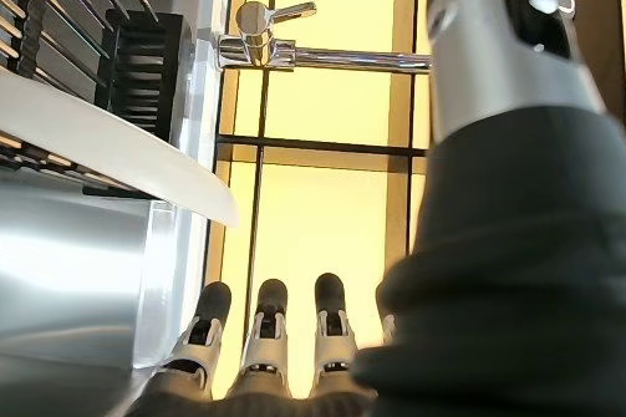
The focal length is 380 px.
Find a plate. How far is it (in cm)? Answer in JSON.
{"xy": [29, 110], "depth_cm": 16.3}
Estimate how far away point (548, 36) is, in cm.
6.1
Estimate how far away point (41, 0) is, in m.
0.300
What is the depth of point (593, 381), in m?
0.041
